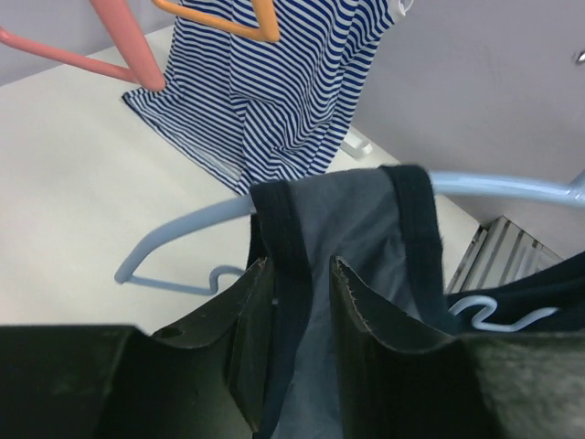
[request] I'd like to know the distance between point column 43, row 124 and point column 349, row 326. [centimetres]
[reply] 59.7 centimetres.
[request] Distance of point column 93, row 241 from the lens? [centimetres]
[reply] 44.4 centimetres.
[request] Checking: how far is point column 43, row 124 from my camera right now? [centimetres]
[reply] 51.1 centimetres.
